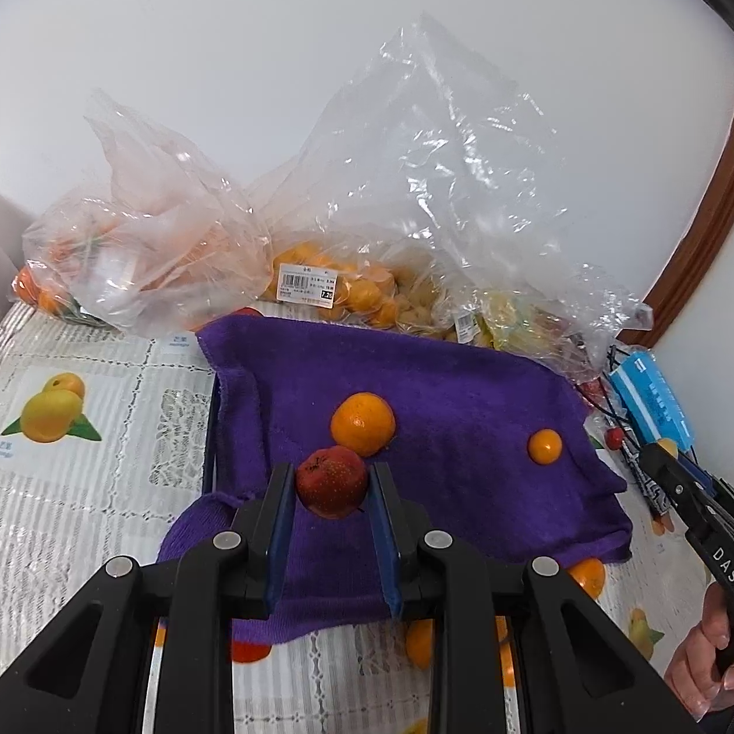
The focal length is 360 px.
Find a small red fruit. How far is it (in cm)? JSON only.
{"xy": [331, 482], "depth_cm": 10.6}
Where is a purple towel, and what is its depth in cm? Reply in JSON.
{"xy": [467, 409], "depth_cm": 30.4}
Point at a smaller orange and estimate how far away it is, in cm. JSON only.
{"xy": [545, 446], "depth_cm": 26.5}
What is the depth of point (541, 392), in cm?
32.5
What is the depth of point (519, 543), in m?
0.220
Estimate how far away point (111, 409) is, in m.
0.221
